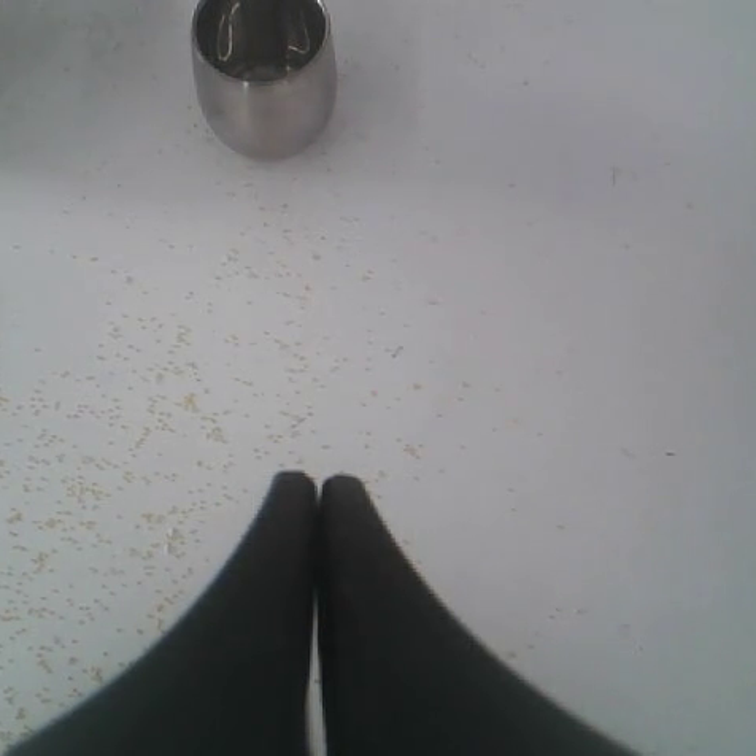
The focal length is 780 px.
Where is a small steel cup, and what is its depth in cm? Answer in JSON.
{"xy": [251, 99], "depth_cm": 39.9}
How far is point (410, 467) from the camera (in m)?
0.395
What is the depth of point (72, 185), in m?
0.455
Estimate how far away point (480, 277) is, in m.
0.432
